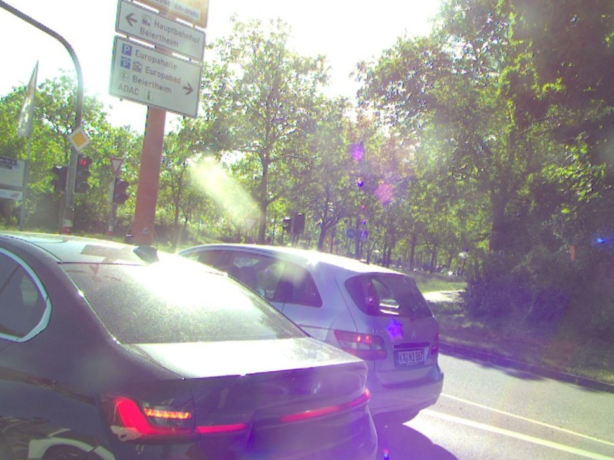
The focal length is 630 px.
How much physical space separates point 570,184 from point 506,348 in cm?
412

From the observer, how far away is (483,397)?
843 cm

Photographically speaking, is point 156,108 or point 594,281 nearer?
point 156,108

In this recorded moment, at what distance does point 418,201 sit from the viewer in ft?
108

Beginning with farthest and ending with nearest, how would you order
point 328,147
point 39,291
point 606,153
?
point 328,147 > point 606,153 > point 39,291

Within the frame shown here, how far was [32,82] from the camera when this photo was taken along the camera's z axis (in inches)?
1472

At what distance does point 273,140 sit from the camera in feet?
110

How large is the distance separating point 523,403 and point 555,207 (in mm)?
8105

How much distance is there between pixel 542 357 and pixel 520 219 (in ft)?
71.0

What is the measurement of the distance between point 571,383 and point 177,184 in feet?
157

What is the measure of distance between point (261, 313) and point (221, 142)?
3103 cm

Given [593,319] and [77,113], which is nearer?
[593,319]

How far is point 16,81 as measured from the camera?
4161cm

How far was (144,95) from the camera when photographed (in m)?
13.4

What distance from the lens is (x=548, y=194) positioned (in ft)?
50.5

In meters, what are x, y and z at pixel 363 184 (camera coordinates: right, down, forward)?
(3.00, -2.30, 32.82)

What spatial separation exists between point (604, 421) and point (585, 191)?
21.5 ft

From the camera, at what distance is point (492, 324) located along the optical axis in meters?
16.3

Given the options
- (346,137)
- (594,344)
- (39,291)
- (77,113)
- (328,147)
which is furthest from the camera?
(77,113)

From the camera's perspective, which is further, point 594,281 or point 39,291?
point 594,281

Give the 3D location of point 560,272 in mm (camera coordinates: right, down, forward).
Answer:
(6274, 1010, 14944)

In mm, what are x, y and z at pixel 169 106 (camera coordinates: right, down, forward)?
(-2863, -2499, 13816)

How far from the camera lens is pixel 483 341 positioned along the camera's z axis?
14.0 metres
